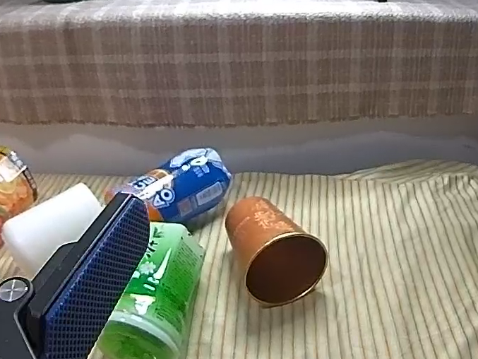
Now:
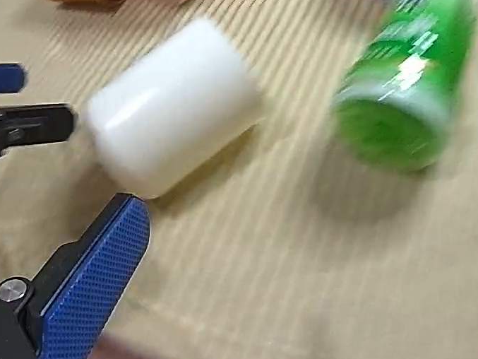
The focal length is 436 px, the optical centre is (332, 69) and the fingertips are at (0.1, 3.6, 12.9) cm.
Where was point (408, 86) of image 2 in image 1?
[144, 312]
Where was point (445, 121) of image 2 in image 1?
[178, 335]
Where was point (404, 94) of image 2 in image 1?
[142, 318]
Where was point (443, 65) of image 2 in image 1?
[168, 294]
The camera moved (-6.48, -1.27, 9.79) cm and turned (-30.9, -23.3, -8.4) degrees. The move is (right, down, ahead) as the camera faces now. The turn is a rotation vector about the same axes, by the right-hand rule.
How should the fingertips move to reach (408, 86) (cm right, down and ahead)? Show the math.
In image 1: (144, 312)
Lens distortion: too large to triangulate
Depth ~ 20.9 cm
Right of the camera = (x - centre x) * depth / focal length = (408 - 332) * 20.9 / 436 = 3.6 cm
Down from the camera = (y - centre y) * depth / focal length = (86 - 69) * 20.9 / 436 = 0.8 cm
Offset = (right, down, depth) - fingertips = (3.6, 0.8, 20.9) - (0.1, 3.6, 12.9) = (3.5, -2.8, 8.0) cm
Would closing now pinch that exact spot? no
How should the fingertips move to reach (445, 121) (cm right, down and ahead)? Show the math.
In image 1: (178, 335)
Lens distortion: too large to triangulate
Depth ~ 21.4 cm
Right of the camera ~ 5.8 cm
Down from the camera ~ 2.6 cm
Offset = (right, down, depth) - fingertips = (5.8, 2.6, 21.4) - (0.1, 3.6, 12.9) = (5.7, -1.0, 8.5) cm
Would closing now pinch that exact spot? no
